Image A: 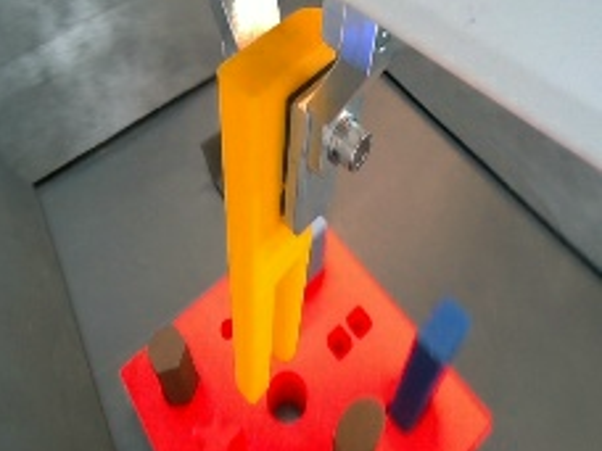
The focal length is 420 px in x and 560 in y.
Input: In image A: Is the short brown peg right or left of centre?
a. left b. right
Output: a.
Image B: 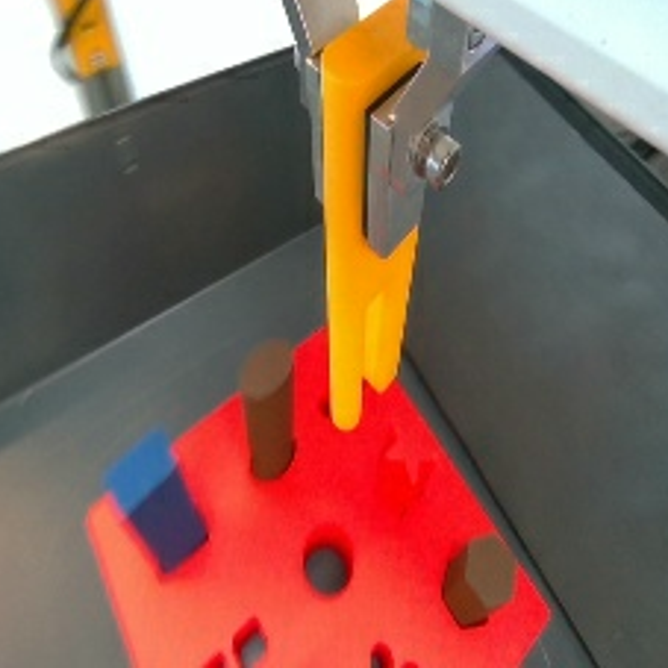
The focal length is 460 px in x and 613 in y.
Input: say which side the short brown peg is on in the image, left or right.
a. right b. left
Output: a.
